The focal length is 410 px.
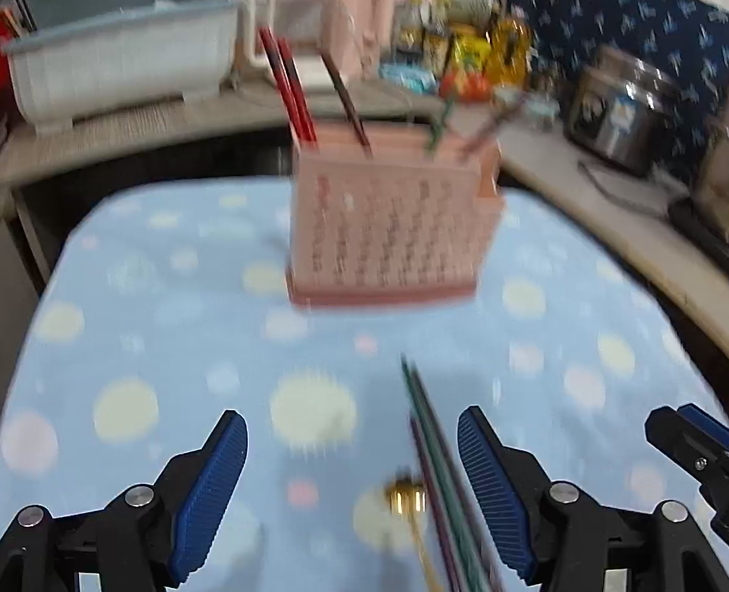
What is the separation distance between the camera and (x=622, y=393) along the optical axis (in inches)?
12.96

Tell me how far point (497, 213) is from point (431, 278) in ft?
0.276

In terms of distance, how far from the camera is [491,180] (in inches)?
14.11

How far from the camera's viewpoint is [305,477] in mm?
240

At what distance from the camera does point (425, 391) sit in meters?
0.306

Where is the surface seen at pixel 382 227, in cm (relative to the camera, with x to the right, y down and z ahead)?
(1.4, -5.4, 31.4)

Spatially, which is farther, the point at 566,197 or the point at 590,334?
the point at 566,197

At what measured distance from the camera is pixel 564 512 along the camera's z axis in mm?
65

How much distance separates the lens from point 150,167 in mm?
555

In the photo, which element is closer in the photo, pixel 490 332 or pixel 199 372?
pixel 199 372

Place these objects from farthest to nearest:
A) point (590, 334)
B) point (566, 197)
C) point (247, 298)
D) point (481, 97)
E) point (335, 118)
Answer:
1. point (481, 97)
2. point (335, 118)
3. point (566, 197)
4. point (590, 334)
5. point (247, 298)

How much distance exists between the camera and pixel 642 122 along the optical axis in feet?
2.164

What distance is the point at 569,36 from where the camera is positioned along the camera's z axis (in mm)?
943

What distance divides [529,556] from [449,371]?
26.7cm

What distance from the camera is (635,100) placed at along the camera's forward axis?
63.7 centimetres

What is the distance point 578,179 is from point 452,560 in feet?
2.198

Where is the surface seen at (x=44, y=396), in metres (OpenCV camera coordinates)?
(-0.246, 0.076, 0.233)

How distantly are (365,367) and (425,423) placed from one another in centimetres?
6.7

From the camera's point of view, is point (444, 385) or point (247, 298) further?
point (247, 298)

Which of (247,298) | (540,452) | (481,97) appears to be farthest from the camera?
(481,97)

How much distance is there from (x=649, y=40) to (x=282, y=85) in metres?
1.082

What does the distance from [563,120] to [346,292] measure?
0.984 m

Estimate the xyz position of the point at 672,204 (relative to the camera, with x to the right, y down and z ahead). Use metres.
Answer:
(0.569, -0.172, 0.575)
